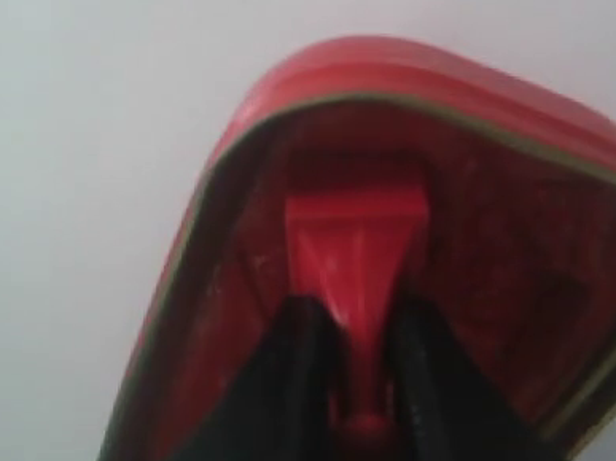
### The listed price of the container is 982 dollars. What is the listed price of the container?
982 dollars

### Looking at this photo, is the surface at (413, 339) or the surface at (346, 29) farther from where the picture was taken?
surface at (346, 29)

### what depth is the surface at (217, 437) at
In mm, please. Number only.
84

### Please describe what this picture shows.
The picture shows a blurry close-up of dark gripper fingers near a red object inside an open red container with a dull gold rim, set against a pale grey surface.

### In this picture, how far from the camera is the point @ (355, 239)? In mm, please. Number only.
111

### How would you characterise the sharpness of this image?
Blurry and soft

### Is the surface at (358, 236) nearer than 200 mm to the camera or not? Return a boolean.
true

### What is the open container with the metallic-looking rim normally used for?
Holding or storing items

